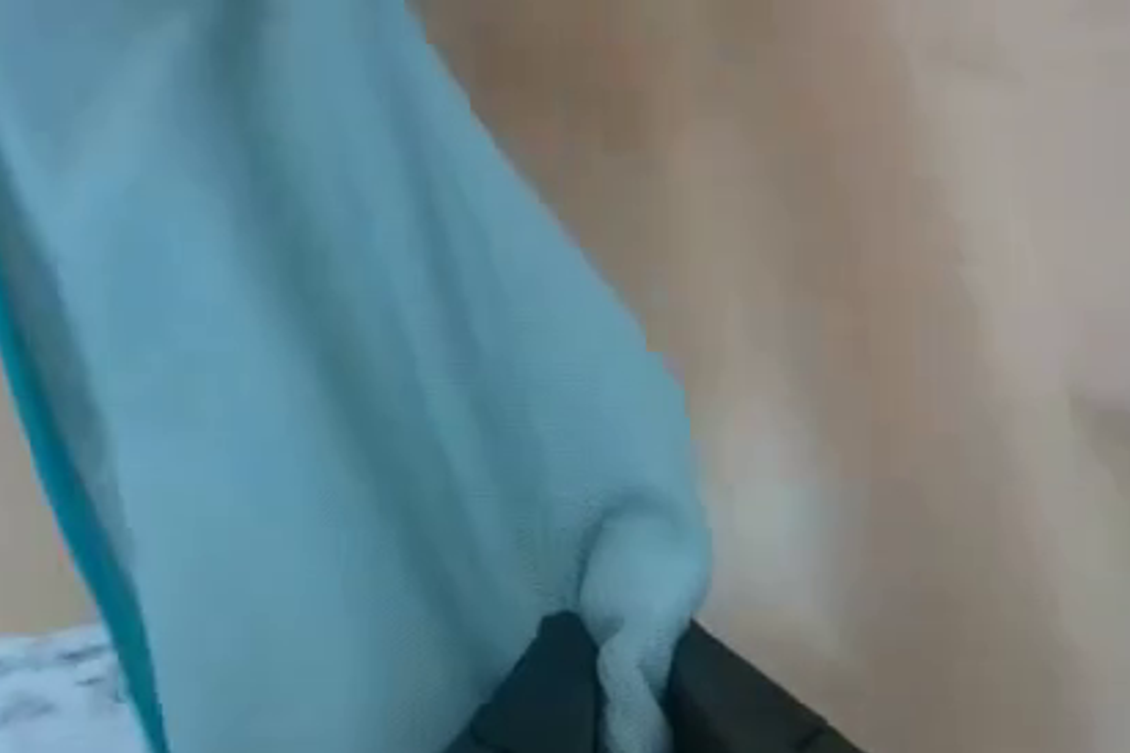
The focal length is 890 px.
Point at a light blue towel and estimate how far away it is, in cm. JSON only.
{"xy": [353, 402], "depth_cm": 13.9}
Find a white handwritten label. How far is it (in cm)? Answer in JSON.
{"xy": [23, 751], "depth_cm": 13.7}
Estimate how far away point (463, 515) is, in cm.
13.3
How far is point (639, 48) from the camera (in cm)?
15.9
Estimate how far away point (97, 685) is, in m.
0.139
